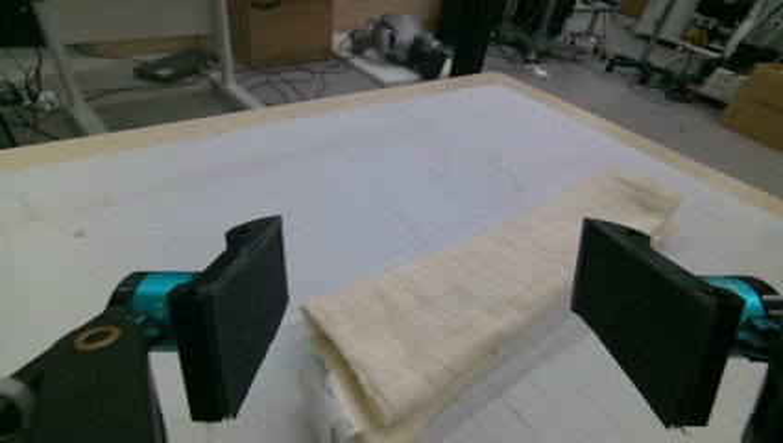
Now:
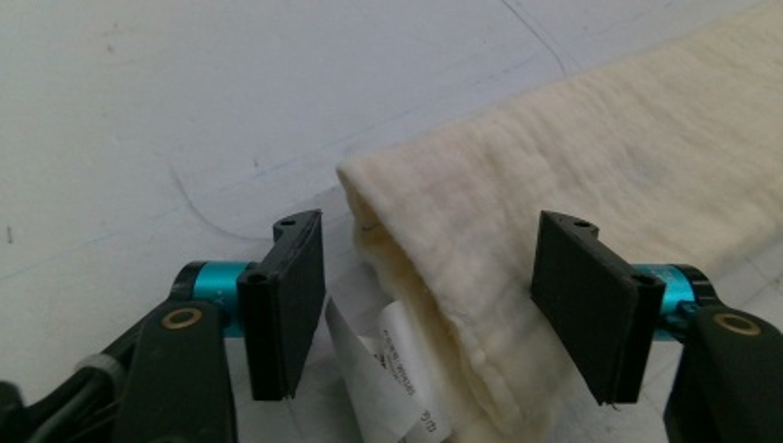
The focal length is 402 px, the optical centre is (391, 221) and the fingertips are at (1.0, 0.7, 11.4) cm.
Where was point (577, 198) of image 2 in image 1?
[428, 311]
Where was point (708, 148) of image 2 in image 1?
[492, 283]
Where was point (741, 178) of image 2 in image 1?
[507, 296]
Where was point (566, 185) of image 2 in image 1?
[421, 305]
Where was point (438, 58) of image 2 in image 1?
[357, 248]
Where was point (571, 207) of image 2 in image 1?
[425, 315]
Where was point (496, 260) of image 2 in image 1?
[382, 343]
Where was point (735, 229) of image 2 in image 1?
[504, 321]
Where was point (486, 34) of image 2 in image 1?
[384, 232]
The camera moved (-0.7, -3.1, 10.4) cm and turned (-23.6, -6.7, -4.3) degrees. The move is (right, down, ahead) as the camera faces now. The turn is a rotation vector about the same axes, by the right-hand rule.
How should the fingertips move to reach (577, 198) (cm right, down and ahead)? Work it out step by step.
Same point in image 1: (428, 311)
Lens distortion: small
Corrected for the turn = (428, 311) rotated by (23.6, 6.7, 4.3) degrees = (476, 147)
Parallax in x = 476 − 577 = -101 px
Pixels from centre = 476 − 391 = 85 px
Depth = (focal length × move right − pixels from centre × move ahead) / parallax = (402 × (-0.7) − 85 × 10.4) / (-101) = (-281.4 − 884) / (-101) = -1165.4 / (-101) = 11.5 cm
Right of the camera = (x − centre x) × depth / focal length = (577 − 391) × 11.5 / 402 = 5.3 cm
Down from the camera = (y − centre y) × depth / focal length = (198 − 221) × 11.5 / 402 = -0.7 cm
From the fingertips = (right, down, depth) − fingertips = (5.3, -0.7, 11.5) − (1.0, 0.7, 11.4) = (4.3, -1.4, 0.1) cm
Between the fingers? maybe
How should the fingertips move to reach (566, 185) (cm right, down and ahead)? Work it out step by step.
Same point in image 1: (421, 305)
Lens distortion: small
Corrected for the turn = (421, 305) rotated by (23.6, 6.7, 4.3) degrees = (469, 141)
Parallax in x = 469 − 566 = -97 px
Pixels from centre = 469 − 391 = 78 px
Depth = (focal length × move right − pixels from centre × move ahead) / parallax = (402 × (-0.7) − 78 × 10.4) / (-97) = (-281.4 − 811.2) / (-97) = -1092.6 / (-97) = 11.3 cm
Right of the camera = (x − centre x) × depth / focal length = (566 − 391) × 11.3 / 402 = 4.9 cm
Down from the camera = (y − centre y) × depth / focal length = (185 − 221) × 11.3 / 402 = -1.0 cm
From the fingertips = (right, down, depth) − fingertips = (4.9, -1.0, 11.3) − (1.0, 0.7, 11.4) = (3.9, -1.7, -0.1) cm
Between the fingers? maybe
